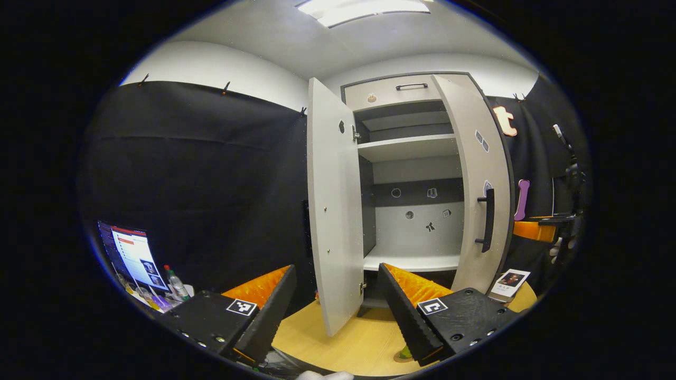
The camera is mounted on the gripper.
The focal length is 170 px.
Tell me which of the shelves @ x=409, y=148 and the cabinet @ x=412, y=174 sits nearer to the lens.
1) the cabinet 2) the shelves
2
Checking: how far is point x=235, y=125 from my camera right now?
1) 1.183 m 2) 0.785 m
2
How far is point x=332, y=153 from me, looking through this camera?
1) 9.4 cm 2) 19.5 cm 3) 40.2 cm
3
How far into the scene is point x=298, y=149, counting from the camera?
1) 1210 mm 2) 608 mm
1
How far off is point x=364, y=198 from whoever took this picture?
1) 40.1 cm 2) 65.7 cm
2
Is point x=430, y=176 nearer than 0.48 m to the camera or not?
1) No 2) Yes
1
